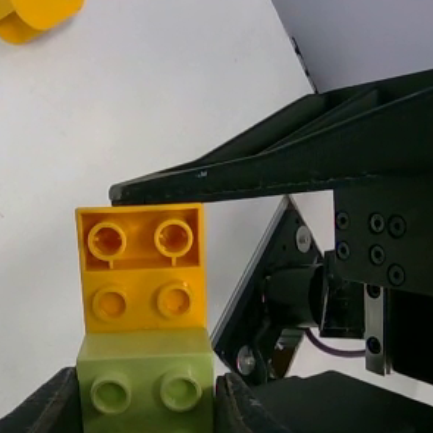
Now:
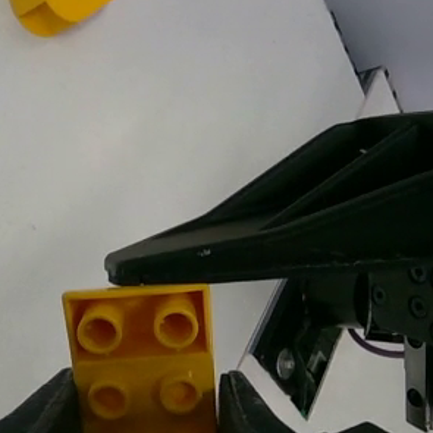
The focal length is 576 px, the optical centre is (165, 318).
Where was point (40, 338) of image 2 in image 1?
[5, 317]
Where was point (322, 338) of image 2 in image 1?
[281, 338]
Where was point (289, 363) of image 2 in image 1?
[249, 359]
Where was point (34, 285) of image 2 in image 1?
[0, 268]
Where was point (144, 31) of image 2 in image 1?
[109, 44]
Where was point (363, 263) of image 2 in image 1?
moved
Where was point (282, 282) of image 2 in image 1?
[242, 282]
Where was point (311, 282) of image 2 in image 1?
[270, 283]
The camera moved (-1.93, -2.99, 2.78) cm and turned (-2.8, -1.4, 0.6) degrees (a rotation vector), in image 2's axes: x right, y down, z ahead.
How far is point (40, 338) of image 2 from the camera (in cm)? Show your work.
In image 1: (5, 317)
Lens distortion: small
Without the rotation = (5, 317) rotated by (2.8, 1.4, -0.6) degrees = (20, 291)
Disparity in y = 291 - 338 = -47 px
Pixels from centre = 291 - 318 = -27 px
Depth = (focal length * move down - pixels from centre * move ahead) / disparity = (576 * (-2.99) - (-27) * 2.78) / (-47) = (-1722.24 - (-75.06)) / (-47) = -1647.18 / (-47) = 35.0 cm
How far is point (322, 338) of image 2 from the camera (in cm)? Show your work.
In image 1: (281, 338)
Lens distortion: small
Without the rotation = (281, 338) rotated by (2.8, 1.4, -0.6) degrees = (296, 309)
Disparity in y = 309 - 338 = -29 px
Pixels from centre = 309 - 318 = -9 px
Depth = (focal length * move down - pixels from centre * move ahead) / disparity = (576 * (-2.99) - (-9) * 2.78) / (-29) = (-1722.24 - (-25.02)) / (-29) = -1697.22 / (-29) = 58.5 cm
